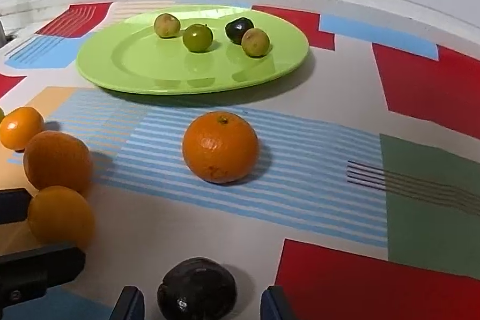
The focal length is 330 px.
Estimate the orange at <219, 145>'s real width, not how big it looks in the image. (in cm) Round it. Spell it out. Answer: four centimetres
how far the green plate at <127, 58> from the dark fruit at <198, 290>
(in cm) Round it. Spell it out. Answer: twenty-six centimetres
